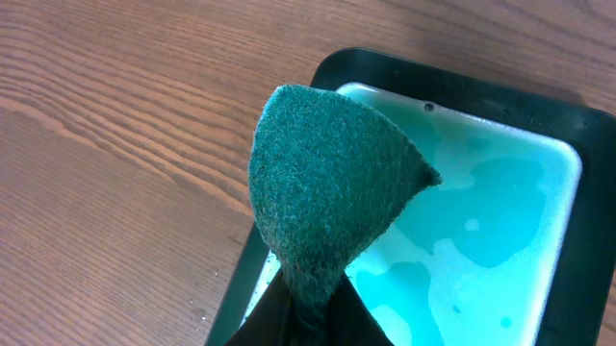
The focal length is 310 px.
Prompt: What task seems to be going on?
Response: The gripper seems to be moving a soft blue item over or near a black-rimmed tray.

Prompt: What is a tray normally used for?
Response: Holding or carrying things

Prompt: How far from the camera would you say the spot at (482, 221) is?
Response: 20.3 cm

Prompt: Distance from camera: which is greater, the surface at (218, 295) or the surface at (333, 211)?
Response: the surface at (218, 295)

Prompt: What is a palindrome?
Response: A palindrome is a word or phrase that reads the same forwards and backwards.

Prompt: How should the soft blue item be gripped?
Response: Pinch it gently but securely

